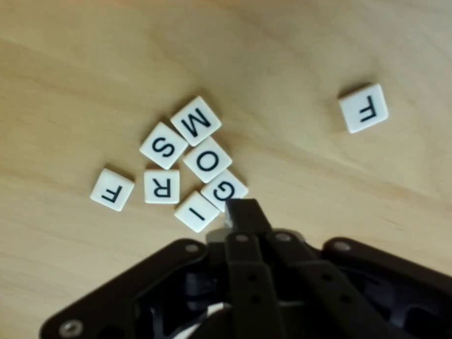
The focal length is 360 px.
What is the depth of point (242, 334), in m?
0.074
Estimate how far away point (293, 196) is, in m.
0.194
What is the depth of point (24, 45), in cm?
16.5
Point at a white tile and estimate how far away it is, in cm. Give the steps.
Position in the image: (195, 121)
Endpoints: (181, 134), (211, 109)
Apparent span = √((211 - 181)² + (134 - 109)²) = 39 px
Physical span ≈ 1.9 cm
Depth = focal length × physical span / apparent span = 360 × 1.9 / 39 = 17.5 cm
